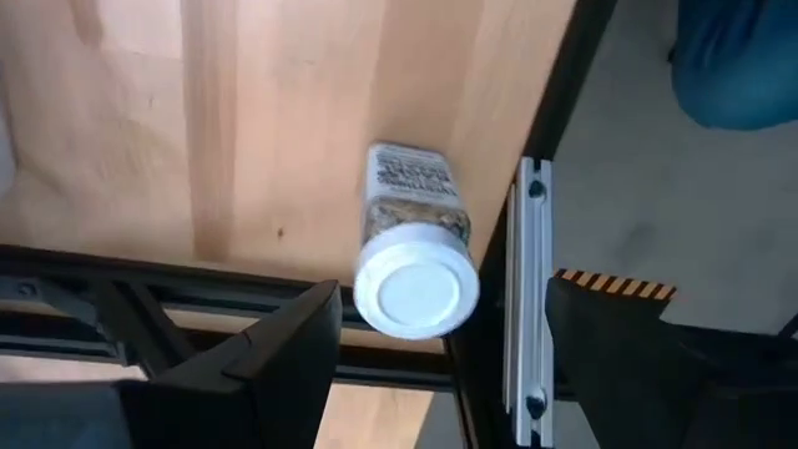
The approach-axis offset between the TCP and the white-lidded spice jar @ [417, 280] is 2.8 cm.
